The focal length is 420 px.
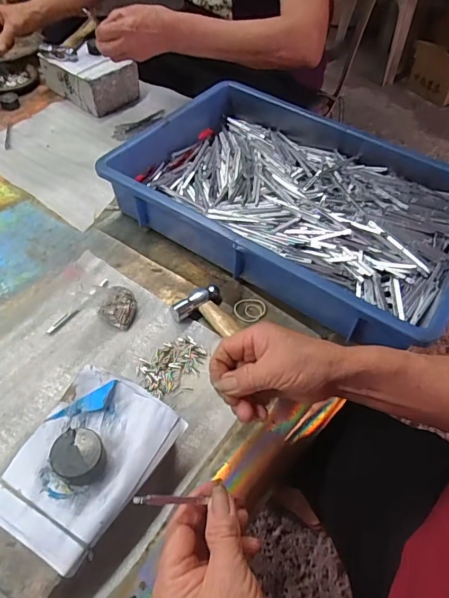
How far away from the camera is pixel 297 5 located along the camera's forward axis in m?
0.635

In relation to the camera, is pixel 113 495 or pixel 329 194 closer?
pixel 113 495

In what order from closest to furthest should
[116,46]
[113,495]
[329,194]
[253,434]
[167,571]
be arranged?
[167,571] < [113,495] < [253,434] < [329,194] < [116,46]

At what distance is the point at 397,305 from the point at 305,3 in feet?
1.620

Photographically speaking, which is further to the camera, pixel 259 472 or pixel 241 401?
pixel 259 472

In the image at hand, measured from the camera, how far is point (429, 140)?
1.558 metres

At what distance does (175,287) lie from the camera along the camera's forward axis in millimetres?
499

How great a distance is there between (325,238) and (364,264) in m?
0.057

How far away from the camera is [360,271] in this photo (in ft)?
1.506

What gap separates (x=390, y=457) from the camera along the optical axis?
472 millimetres

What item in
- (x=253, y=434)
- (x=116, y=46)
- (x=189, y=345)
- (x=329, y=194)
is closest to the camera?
(x=253, y=434)

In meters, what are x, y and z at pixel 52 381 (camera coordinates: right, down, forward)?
(-0.167, 0.080, 0.409)

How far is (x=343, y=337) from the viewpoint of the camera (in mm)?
461

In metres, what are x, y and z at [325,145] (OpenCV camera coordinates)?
(0.146, -0.221, 0.606)

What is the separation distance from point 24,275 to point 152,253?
0.501ft

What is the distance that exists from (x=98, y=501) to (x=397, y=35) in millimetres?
1853

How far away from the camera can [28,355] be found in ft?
1.408

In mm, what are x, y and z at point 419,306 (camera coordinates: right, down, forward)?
(206, 8, 444)

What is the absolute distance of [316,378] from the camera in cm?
32.3

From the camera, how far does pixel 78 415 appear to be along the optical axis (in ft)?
1.160

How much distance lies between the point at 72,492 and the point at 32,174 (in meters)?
0.450

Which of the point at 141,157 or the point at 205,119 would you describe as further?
the point at 205,119

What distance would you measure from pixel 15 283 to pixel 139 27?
39.7 centimetres
